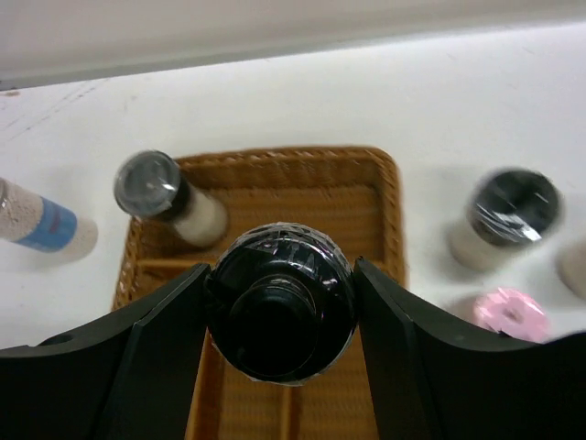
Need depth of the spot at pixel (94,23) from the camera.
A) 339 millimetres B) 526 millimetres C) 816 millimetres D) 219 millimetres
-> B
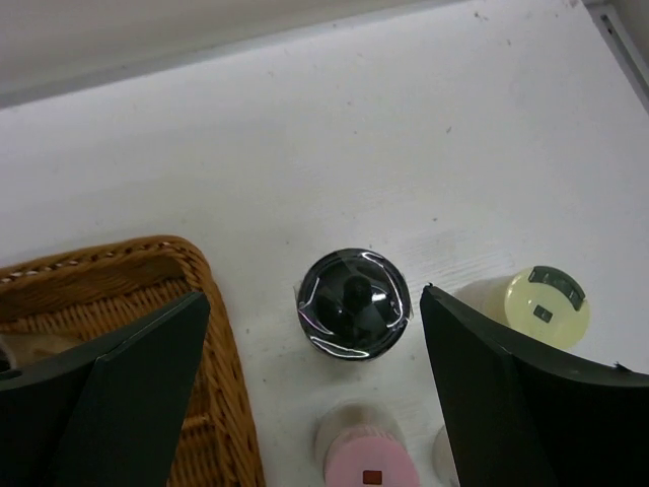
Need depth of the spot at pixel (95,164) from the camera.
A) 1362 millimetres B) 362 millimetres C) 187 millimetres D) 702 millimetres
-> B
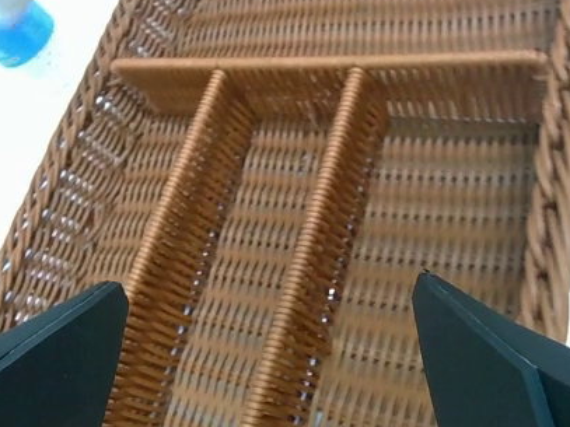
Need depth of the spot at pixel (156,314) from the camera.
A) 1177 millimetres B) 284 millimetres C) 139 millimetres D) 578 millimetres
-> B
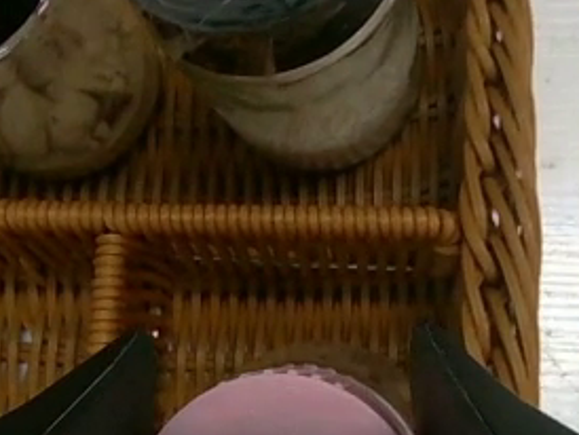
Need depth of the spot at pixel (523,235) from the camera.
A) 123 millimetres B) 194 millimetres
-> B
